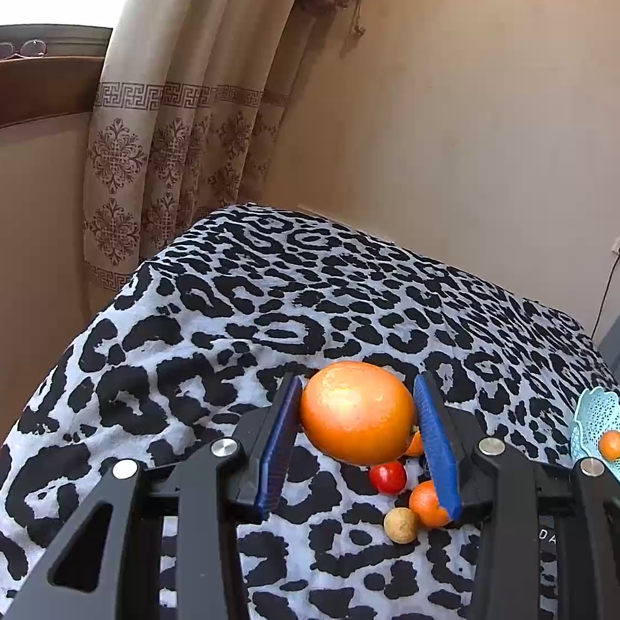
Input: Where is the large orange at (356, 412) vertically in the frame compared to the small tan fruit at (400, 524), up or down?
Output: Up.
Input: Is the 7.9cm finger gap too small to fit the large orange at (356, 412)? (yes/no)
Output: No.
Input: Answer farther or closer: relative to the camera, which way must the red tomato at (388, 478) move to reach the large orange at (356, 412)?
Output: Closer.
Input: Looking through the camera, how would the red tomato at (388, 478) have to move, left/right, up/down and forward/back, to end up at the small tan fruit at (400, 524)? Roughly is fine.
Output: Right by 1cm / down by 2cm / back by 3cm.
